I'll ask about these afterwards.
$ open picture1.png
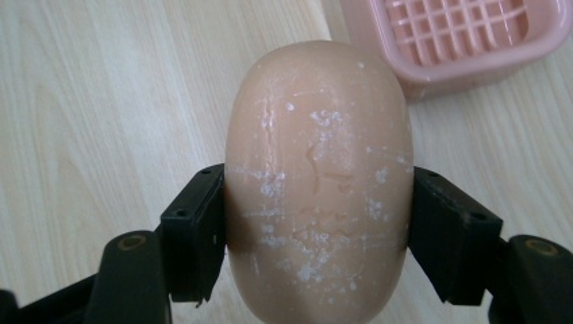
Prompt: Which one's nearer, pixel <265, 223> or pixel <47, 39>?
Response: pixel <265, 223>

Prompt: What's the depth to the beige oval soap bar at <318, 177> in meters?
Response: 0.069

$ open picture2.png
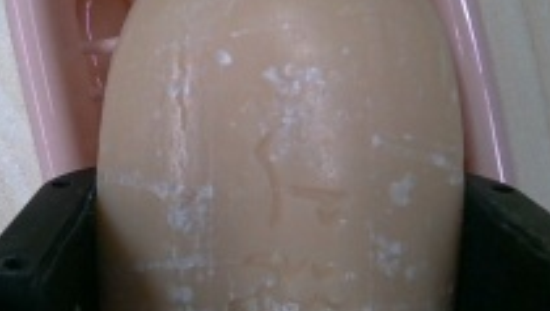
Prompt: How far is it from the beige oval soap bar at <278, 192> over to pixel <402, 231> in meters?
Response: 0.017

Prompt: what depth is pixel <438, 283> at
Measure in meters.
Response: 0.078

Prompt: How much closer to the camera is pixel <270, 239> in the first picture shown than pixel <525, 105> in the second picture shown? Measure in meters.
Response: 0.073

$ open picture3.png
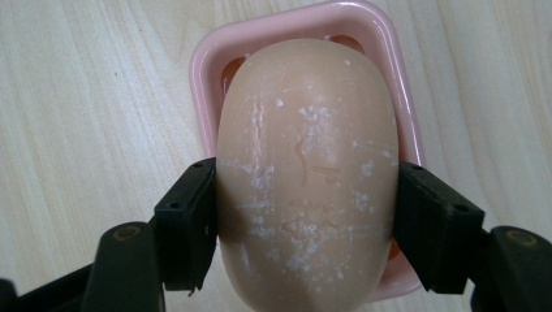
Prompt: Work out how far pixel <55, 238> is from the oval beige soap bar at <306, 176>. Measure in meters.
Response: 0.153

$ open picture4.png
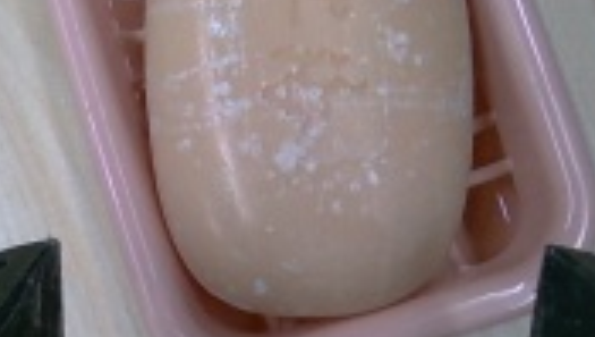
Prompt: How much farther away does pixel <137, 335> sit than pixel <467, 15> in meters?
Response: 0.021

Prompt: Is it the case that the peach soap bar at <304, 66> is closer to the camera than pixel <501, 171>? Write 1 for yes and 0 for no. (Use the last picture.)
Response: 1

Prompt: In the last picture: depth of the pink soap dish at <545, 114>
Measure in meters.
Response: 0.140

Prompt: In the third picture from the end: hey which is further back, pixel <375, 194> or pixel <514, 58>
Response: pixel <514, 58>

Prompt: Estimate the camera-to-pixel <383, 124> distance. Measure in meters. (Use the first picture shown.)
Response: 0.071

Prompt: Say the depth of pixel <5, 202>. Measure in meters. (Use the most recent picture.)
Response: 0.163

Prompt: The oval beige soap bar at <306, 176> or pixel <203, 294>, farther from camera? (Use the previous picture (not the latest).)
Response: pixel <203, 294>

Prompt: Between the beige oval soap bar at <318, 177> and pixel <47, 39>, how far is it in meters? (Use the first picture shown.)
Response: 0.185

